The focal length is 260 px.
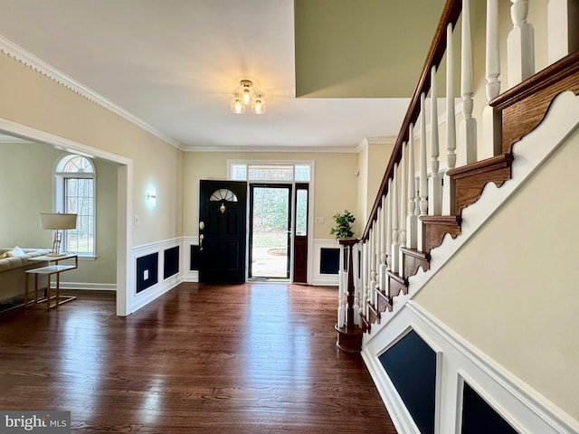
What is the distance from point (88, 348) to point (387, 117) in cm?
410

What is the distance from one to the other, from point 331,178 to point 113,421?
4.27 meters

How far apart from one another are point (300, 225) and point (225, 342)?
2.71m

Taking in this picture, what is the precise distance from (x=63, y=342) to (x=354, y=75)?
158 inches

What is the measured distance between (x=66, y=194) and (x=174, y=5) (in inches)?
171

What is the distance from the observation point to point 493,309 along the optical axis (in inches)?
34.1

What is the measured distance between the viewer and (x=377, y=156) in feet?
13.8

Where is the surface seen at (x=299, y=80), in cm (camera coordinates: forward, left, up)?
(272, -11, 142)

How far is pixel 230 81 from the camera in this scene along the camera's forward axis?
8.08 feet

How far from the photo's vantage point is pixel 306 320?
329 centimetres

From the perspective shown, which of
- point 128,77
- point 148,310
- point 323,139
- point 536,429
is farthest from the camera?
point 323,139

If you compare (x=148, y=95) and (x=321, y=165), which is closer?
(x=148, y=95)

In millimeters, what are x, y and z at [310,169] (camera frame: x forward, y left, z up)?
(4930, -397, 888)

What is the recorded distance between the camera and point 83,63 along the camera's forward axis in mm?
2211

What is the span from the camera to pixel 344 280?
8.70ft

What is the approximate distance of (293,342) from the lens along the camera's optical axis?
8.96ft

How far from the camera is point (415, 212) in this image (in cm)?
145

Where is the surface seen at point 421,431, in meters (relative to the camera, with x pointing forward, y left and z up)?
(1.41, -0.70, -1.15)

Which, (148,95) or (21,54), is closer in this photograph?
(21,54)

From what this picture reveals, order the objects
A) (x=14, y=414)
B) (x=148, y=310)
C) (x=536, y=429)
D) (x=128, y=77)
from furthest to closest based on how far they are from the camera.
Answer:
(x=148, y=310), (x=128, y=77), (x=14, y=414), (x=536, y=429)

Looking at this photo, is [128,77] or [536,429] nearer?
[536,429]

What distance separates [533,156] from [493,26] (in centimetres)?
47

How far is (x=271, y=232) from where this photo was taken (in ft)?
16.8
